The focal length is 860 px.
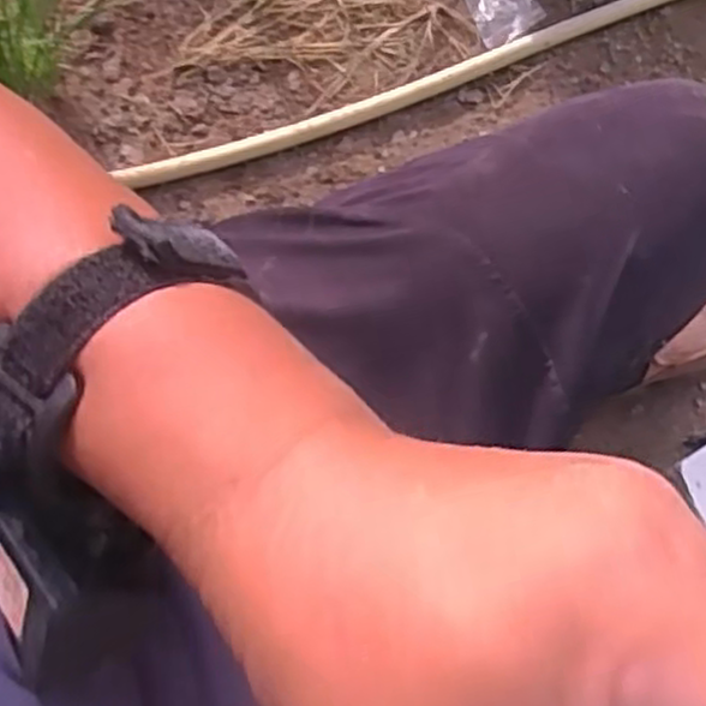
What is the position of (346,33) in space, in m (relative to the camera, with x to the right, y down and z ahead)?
(-0.008, -0.352, 0.922)

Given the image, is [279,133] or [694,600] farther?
[279,133]

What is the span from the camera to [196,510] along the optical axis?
7.69 inches

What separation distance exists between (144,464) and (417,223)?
0.618 ft

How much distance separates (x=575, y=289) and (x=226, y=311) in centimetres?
16.9

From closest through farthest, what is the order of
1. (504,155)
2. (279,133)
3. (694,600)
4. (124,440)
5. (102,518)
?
(694,600) < (124,440) < (102,518) < (504,155) < (279,133)

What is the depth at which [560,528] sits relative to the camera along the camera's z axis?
0.158 meters

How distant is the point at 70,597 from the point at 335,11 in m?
0.820

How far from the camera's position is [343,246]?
0.370 meters

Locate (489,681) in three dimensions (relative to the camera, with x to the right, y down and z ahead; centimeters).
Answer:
(2.4, 5.4, 15.4)

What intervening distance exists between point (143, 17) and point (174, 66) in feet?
0.279

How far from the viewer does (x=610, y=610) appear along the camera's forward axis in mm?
149

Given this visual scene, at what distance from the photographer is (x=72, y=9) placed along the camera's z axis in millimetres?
986

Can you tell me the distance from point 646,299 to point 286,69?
2.229ft

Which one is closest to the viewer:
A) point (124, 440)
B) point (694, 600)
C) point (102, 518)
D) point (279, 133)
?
point (694, 600)

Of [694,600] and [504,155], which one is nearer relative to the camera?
[694,600]

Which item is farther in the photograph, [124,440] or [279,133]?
[279,133]

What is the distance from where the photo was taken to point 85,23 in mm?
976

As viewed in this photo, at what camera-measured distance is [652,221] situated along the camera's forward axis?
0.337 meters

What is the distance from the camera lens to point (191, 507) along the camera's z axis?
0.196 m

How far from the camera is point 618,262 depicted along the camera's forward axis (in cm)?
34.0

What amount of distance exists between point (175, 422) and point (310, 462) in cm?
3.1

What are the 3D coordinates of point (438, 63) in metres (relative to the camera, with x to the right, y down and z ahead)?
(0.092, -0.315, 0.901)
